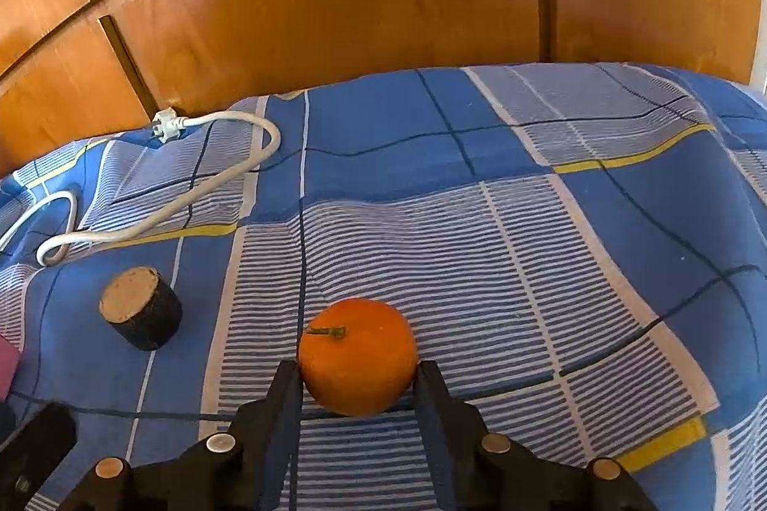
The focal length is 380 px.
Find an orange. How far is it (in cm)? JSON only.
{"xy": [356, 355], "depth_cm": 10.8}
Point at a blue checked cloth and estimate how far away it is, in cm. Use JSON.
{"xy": [620, 257], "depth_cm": 14.1}
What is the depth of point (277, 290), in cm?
17.0
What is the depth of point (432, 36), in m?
0.29
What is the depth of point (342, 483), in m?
0.11
